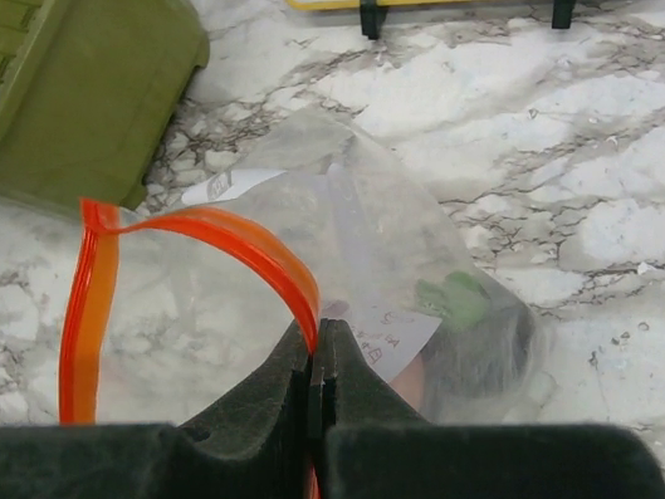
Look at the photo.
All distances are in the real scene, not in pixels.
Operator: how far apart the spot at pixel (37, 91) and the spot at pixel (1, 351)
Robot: 0.29 m
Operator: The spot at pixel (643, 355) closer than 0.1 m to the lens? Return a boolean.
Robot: false
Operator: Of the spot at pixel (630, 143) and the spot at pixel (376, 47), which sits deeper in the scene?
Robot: the spot at pixel (376, 47)
